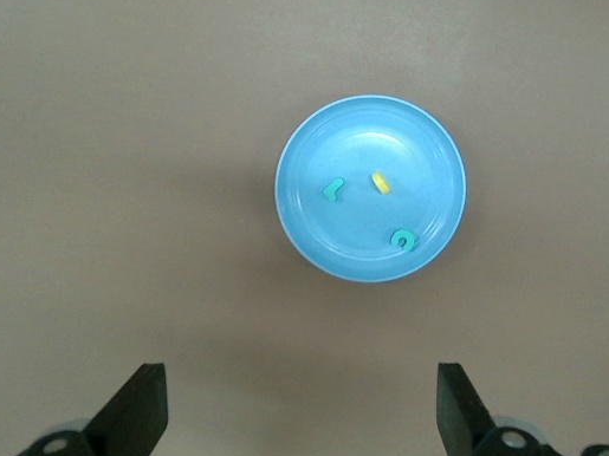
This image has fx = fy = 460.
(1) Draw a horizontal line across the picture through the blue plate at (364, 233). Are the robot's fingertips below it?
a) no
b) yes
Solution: b
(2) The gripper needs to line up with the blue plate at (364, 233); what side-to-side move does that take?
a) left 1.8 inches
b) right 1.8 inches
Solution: b
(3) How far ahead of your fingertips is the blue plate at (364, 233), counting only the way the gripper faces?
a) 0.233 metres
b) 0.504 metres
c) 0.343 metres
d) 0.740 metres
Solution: c
